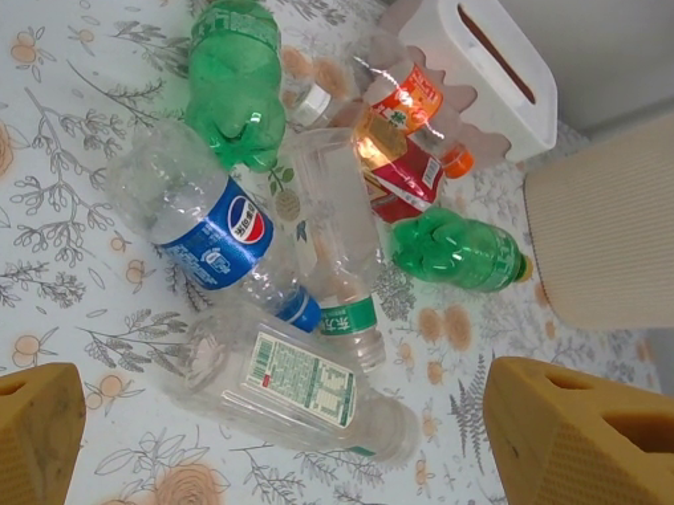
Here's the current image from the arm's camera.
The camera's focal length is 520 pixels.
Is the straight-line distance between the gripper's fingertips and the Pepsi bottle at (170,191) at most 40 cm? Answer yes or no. yes
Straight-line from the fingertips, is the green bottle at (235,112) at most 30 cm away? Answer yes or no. yes
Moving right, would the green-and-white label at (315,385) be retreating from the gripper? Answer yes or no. yes
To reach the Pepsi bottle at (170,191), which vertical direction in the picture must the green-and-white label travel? up
